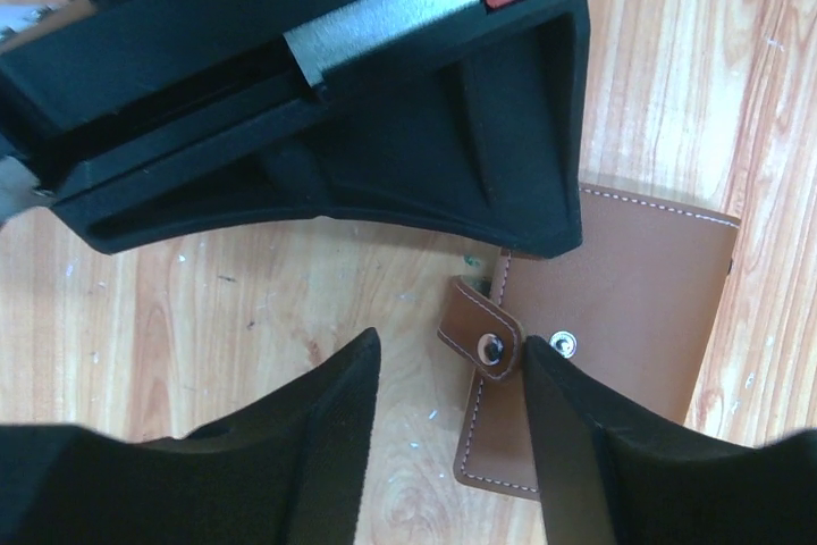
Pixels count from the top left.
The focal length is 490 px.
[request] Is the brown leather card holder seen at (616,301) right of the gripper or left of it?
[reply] right
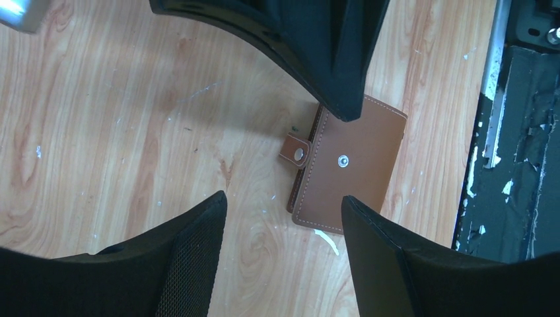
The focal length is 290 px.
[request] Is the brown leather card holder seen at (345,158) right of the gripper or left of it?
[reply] right
